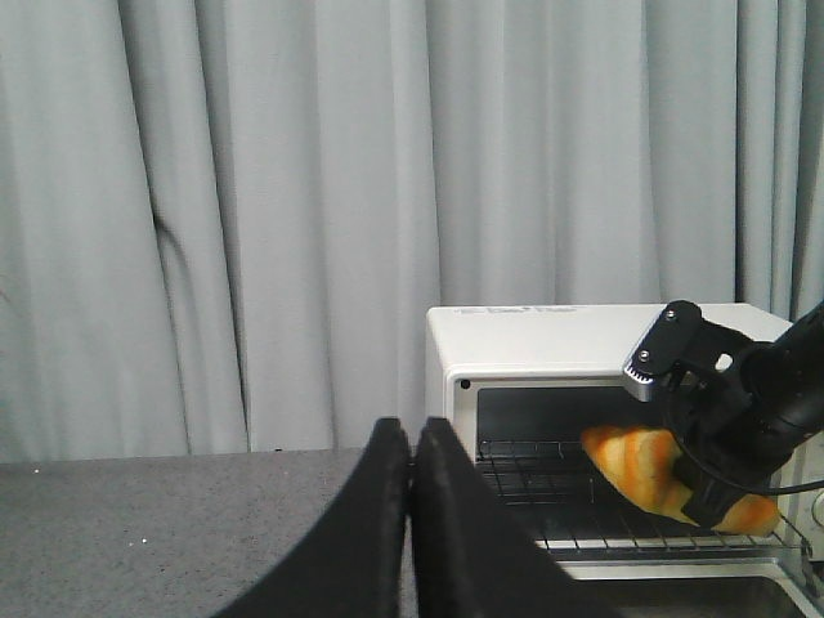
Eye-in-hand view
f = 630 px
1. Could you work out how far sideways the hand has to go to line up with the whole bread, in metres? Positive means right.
0.18
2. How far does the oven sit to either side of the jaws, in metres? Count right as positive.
0.09
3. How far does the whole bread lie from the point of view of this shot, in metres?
0.51
